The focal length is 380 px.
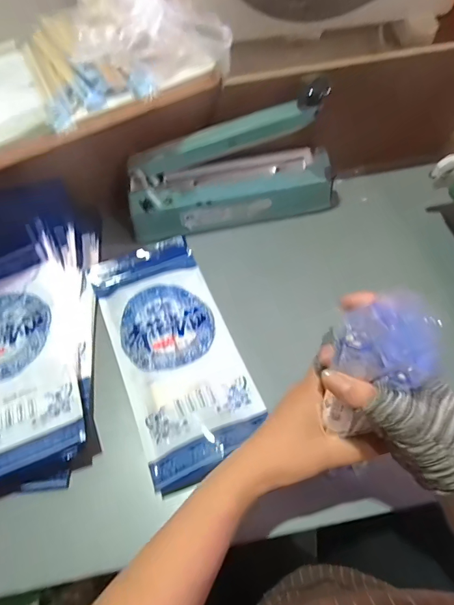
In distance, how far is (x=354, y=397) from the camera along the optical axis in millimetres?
248

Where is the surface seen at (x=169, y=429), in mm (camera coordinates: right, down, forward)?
(-62, 136, 408)

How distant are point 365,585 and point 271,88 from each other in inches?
23.71

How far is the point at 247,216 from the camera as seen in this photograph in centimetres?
57.7

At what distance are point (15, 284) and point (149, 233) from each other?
19.6 cm

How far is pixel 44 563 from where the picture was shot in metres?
0.38

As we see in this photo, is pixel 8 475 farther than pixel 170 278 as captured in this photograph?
No

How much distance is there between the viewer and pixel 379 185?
600 mm

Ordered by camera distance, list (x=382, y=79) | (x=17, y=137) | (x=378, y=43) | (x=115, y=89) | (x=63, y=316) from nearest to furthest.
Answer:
(x=17, y=137) → (x=115, y=89) → (x=63, y=316) → (x=378, y=43) → (x=382, y=79)

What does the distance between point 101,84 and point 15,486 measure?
454 millimetres

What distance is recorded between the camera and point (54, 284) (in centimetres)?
51.8

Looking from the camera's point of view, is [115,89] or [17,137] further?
[115,89]

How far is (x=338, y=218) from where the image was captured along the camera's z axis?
0.61 meters

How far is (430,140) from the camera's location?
0.79m

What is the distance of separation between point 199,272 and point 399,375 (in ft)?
1.13

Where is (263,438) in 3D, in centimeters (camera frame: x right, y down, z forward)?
(3.1, 11.4, 31.7)

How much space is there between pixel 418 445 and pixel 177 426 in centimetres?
24.2

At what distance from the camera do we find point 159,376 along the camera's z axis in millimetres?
440

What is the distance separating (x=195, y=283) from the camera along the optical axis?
20.79 inches

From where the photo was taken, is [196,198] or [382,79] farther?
[382,79]

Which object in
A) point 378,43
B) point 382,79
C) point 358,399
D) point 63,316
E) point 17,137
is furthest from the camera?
point 382,79

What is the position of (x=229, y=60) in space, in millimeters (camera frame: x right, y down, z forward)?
(4, -354, 554)

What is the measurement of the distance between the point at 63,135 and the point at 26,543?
0.43 metres
